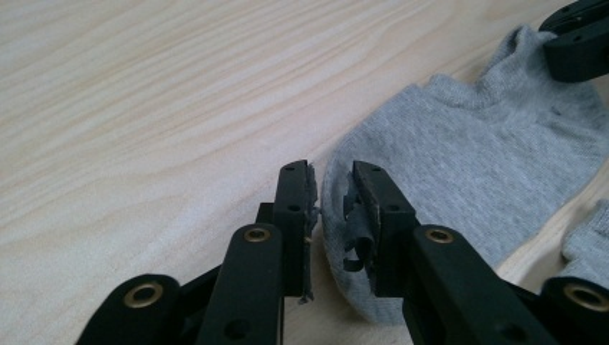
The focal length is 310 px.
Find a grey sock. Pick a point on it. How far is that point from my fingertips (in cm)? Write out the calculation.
Where the fingertips would meet: pixel (332, 190), depth ≈ 11.2 cm
Grey sock: pixel (489, 147), depth ≈ 13.2 cm
Forward = object depth − fingertip depth = 13.2 − 11.2 = 2.0 cm
Right of the fingertips ≈ 6.9 cm
Down from the fingertips ≈ -1.7 cm
Distance = √(forward² + right² + down²) = √(2.0² + 6.9² + (-1.7)²) = 7.4 cm
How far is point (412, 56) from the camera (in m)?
0.17
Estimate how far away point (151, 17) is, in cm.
17.4
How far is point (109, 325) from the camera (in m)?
0.05
